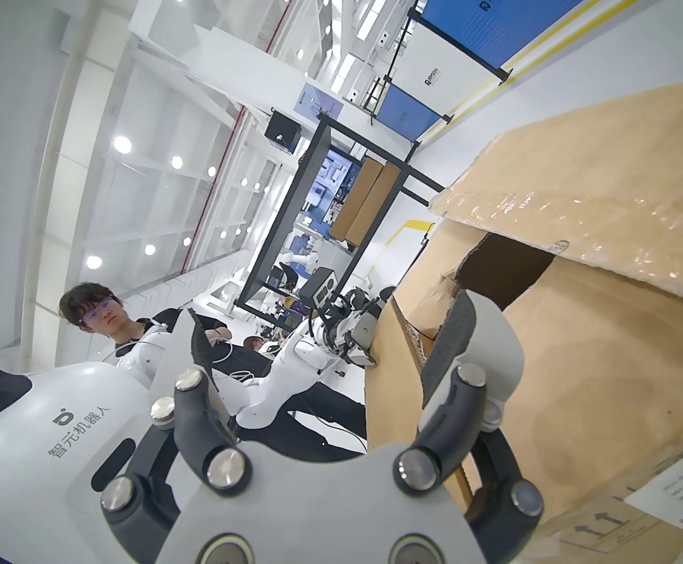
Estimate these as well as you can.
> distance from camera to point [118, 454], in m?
Looking through the camera, point [118, 454] is about 0.295 m away.
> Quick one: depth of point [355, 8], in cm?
From where the picture was taken, point [355, 8] is about 450.5 cm away.
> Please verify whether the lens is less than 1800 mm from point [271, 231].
Yes
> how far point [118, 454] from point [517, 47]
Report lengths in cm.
The 3D distance between point [118, 454] and point [517, 47] comes to 346.1 cm.
